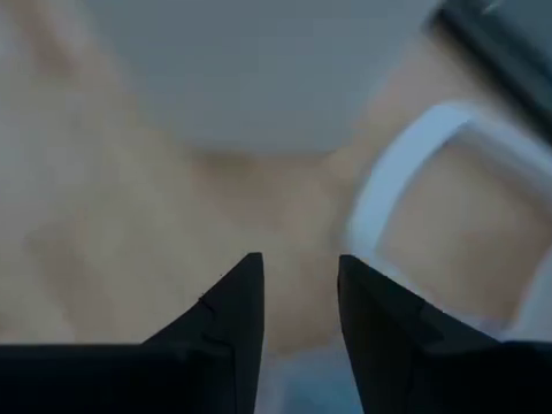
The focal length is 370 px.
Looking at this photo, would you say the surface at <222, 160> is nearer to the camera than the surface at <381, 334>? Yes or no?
No.
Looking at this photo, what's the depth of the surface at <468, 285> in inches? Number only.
13.8
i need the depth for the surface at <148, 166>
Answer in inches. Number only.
14.4
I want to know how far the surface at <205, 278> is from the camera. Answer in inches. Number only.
13.4
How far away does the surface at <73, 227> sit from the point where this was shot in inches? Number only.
13.6
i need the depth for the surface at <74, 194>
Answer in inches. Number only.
13.9
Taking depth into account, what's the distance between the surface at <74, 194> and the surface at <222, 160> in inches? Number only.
5.8
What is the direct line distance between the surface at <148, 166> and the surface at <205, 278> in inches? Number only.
4.9
